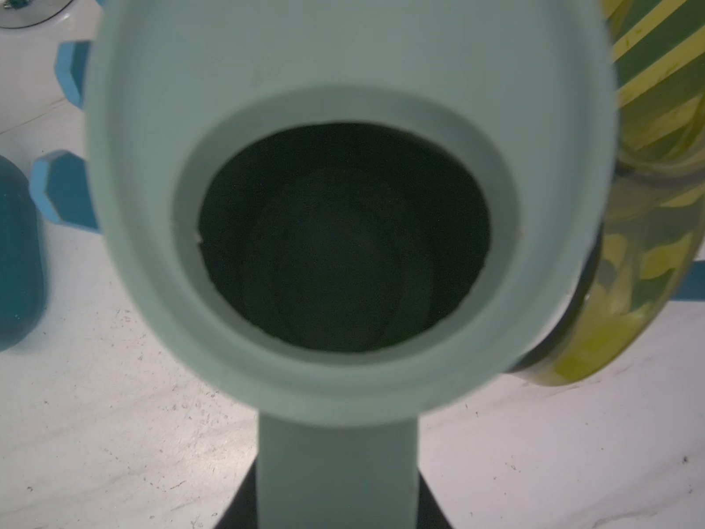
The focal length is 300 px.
[request] Let me know the depth of the spot at pixel [64, 476]. In cm, please.
[reply] 23.0 cm
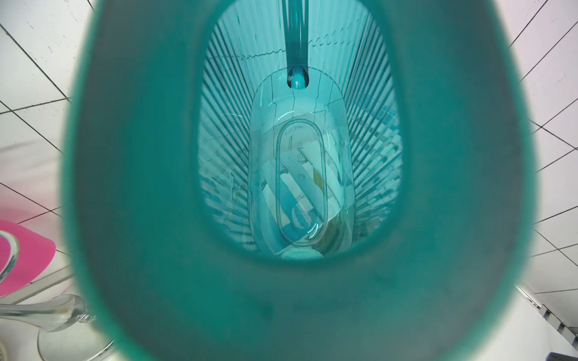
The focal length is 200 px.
[request] Let me know the depth of the spot at pixel [66, 297]. In cm, please.
[reply] 30.8 cm
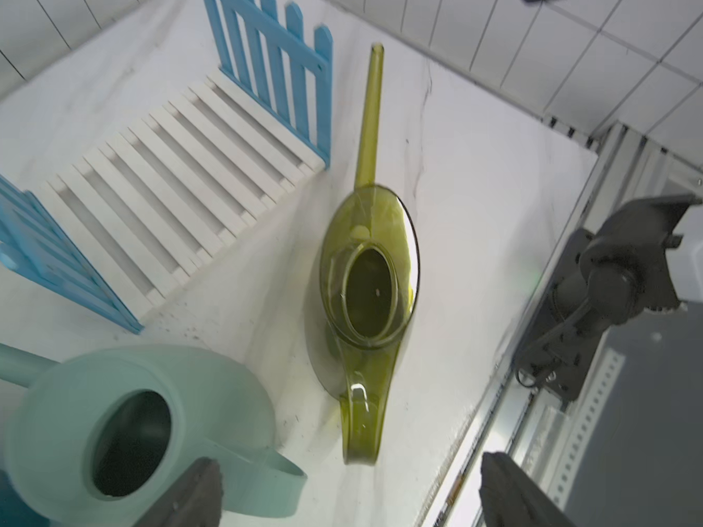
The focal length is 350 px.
[request] Let me know the depth of the spot at pixel [298, 255]. In cm, please.
[reply] 40.2 cm
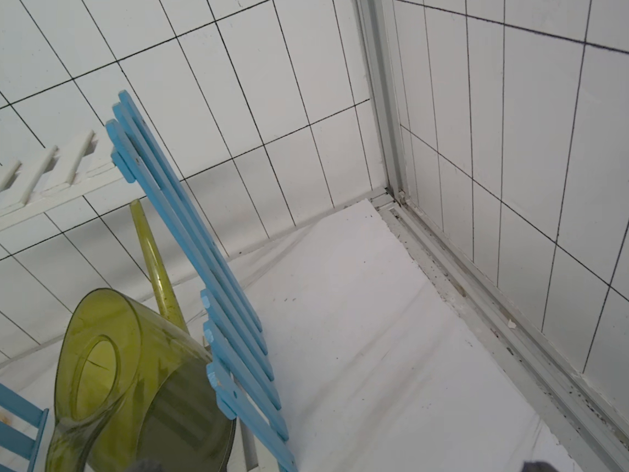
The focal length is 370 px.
[request] Let me know the depth of the spot at pixel [216, 432]. In cm, please.
[reply] 34.9 cm
